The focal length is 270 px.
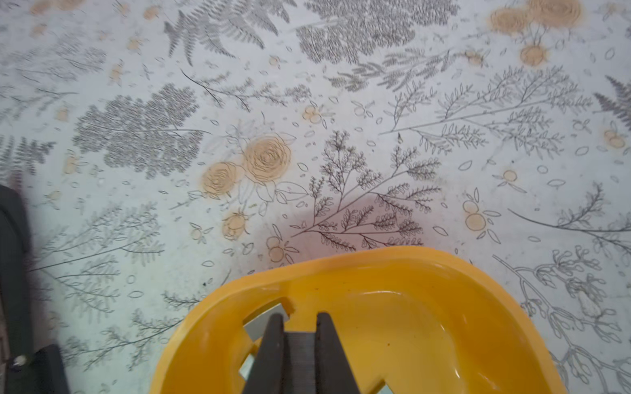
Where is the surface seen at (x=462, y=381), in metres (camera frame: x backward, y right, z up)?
(-0.164, 0.081, -0.095)

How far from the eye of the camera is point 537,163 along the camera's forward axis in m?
0.202

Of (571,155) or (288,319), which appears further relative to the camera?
(571,155)

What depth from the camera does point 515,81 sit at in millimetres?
222

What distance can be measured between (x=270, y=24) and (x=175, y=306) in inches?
9.83

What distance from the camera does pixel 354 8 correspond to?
0.257m

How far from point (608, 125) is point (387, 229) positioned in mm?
177

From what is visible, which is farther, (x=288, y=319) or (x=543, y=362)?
(x=288, y=319)

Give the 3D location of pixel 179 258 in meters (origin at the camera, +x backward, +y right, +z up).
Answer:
(-0.201, -0.102, -0.042)

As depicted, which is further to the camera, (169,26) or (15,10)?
(15,10)

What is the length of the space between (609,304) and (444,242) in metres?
0.095

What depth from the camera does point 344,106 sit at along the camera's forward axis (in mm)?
227

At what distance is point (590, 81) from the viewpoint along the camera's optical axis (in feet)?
0.712

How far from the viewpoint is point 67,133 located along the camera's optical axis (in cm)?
24.1

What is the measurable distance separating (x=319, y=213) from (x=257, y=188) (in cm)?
5.3

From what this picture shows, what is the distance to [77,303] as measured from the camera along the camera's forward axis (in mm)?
197

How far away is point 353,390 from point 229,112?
219mm

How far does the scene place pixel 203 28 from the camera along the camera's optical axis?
265mm

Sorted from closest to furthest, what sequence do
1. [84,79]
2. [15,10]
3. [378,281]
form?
[378,281]
[84,79]
[15,10]

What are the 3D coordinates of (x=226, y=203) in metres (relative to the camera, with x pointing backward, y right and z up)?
(-0.210, -0.070, -0.004)

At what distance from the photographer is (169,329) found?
18.8 cm

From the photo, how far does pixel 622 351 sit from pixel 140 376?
29.0cm

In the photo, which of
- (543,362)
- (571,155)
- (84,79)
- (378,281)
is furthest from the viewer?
(84,79)
